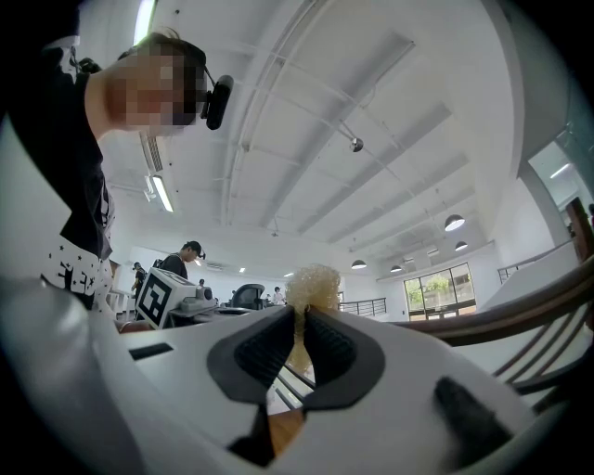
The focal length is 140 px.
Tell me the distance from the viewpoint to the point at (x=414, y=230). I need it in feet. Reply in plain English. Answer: The depth of the point at (x=414, y=230) is 15.8 feet.
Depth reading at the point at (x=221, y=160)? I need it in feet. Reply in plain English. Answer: The estimated depth of the point at (x=221, y=160) from the camera is 8.1 feet.
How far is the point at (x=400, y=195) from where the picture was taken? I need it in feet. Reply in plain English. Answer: Measured from the camera, the point at (x=400, y=195) is 12.1 feet away.
